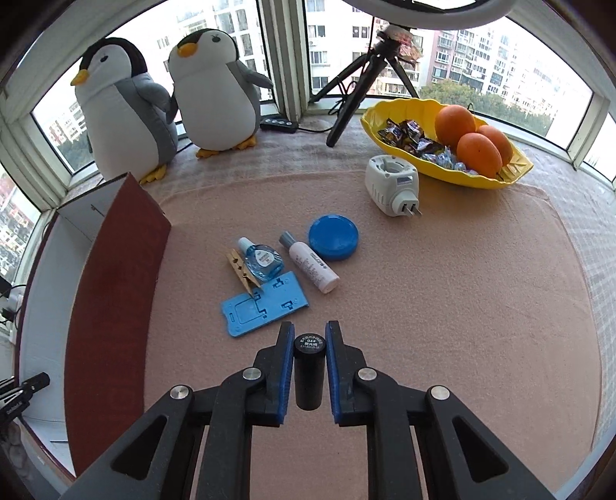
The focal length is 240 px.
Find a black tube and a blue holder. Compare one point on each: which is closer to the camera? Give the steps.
Black tube: at (308, 346), depth ~ 10.2 cm
Blue holder: at (281, 295), depth ~ 21.4 cm
Comparison: 10.2 < 21.4
Closer: black tube
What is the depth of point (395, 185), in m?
0.219
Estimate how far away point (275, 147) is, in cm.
33.2
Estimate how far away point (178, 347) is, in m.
0.202
